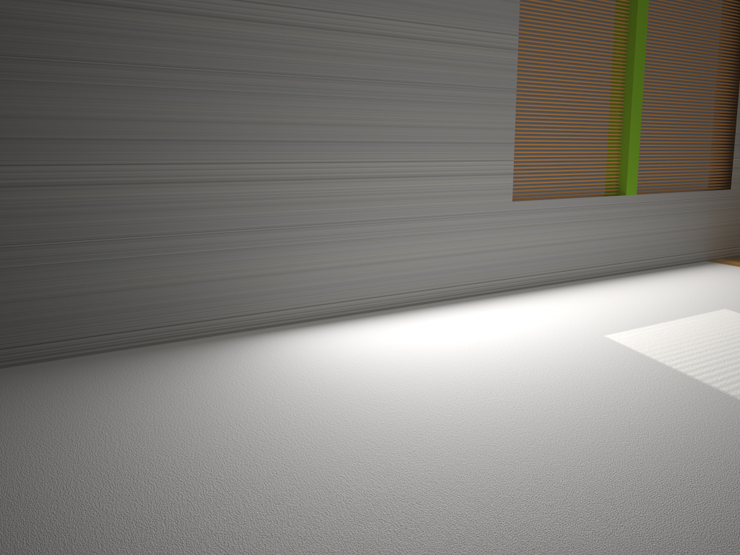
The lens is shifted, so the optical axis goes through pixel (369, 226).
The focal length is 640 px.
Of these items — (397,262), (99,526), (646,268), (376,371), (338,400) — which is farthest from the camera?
(646,268)

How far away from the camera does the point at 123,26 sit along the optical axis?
3148 millimetres

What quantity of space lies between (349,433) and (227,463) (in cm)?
47

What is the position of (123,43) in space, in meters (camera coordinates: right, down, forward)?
(-1.22, -0.90, 3.16)

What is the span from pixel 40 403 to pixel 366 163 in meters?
2.19

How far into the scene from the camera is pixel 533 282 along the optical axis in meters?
4.84

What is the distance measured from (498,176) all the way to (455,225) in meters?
0.49

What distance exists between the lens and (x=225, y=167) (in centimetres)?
349

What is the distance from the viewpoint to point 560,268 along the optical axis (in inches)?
196

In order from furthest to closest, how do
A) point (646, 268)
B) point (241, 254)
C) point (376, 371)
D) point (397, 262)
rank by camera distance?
point (646, 268) → point (397, 262) → point (241, 254) → point (376, 371)

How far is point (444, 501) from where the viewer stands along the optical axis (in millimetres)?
1949

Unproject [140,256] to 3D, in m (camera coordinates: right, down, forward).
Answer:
(-1.19, 0.15, 3.32)

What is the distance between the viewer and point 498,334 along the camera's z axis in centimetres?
365

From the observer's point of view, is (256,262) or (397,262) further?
(397,262)

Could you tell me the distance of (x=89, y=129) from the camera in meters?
3.12

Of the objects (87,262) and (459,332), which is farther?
(459,332)

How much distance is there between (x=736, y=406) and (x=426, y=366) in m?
1.34

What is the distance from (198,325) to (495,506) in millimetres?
2096

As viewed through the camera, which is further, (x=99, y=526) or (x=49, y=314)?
(x=49, y=314)

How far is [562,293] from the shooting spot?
4678 millimetres

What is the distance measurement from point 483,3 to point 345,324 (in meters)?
2.31

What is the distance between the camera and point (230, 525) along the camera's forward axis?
182 cm

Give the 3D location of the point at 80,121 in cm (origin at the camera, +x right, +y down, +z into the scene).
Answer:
(-140, -51, 310)
